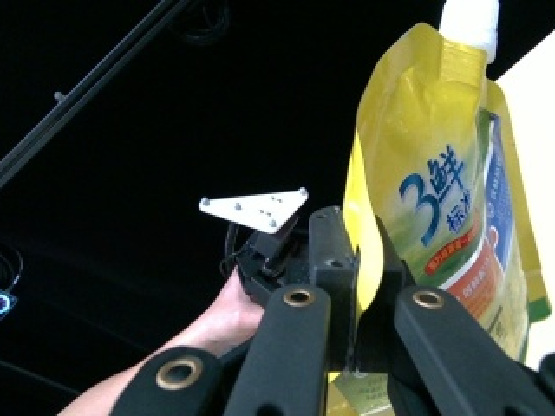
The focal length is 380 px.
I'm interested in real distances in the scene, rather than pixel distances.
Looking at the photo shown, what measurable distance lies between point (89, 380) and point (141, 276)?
1.228 feet

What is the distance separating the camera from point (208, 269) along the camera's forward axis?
1.20m

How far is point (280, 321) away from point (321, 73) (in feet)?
3.33

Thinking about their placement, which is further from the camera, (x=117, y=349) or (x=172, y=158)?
(x=117, y=349)

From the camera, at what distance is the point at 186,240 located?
113.7 cm

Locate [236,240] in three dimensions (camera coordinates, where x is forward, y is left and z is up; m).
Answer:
(0.345, 0.036, -0.029)

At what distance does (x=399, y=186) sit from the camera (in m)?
0.12

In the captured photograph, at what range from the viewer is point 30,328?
3.725 ft

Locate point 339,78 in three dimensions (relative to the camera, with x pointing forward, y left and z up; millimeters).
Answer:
(1015, -169, 352)

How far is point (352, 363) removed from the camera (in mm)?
82

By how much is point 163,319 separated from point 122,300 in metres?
0.15

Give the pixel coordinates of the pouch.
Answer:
(446, 200)

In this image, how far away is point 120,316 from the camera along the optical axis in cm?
119.6

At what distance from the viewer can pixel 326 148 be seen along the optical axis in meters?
1.09

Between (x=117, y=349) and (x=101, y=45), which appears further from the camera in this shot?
(x=117, y=349)

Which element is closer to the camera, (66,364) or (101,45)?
(101,45)

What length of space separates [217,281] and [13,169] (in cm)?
62.2

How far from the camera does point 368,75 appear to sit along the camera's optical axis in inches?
40.38
